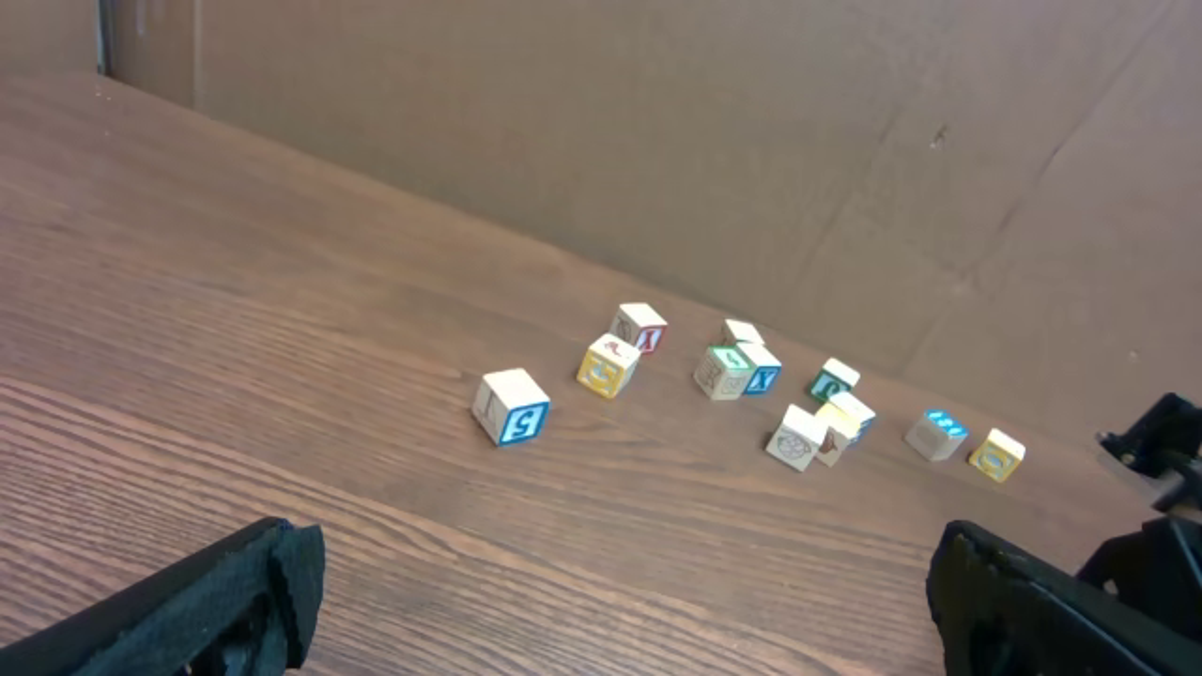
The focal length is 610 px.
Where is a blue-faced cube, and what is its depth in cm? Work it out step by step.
Location: (936, 434)
Opposite edges: (919, 421), (956, 450)
Apparent size = √((956 - 919)² + (450 - 421)²) = 47 px
Physical size ≈ 3.7 cm
Distance from the camera = focal length · physical size / apparent size = 610 · 3.7 / 47 = 48.0 cm
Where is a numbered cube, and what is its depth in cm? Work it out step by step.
Location: (511, 406)
Opposite edges: (485, 376), (535, 437)
Apparent size = √((535 - 485)² + (437 - 376)²) = 79 px
Physical size ≈ 4.7 cm
Distance from the camera = focal length · physical size / apparent size = 610 · 4.7 / 79 = 36.3 cm
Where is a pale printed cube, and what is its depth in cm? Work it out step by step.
Location: (641, 327)
Opposite edges: (618, 312), (661, 338)
Apparent size = √((661 - 618)² + (338 - 312)²) = 50 px
Physical size ≈ 4.2 cm
Distance from the camera = focal length · physical size / apparent size = 610 · 4.2 / 50 = 51.2 cm
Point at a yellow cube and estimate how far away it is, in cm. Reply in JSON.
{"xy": [996, 459], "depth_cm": 52.1}
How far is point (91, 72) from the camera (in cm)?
58.7
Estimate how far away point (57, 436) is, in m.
0.261
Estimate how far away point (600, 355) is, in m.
0.415
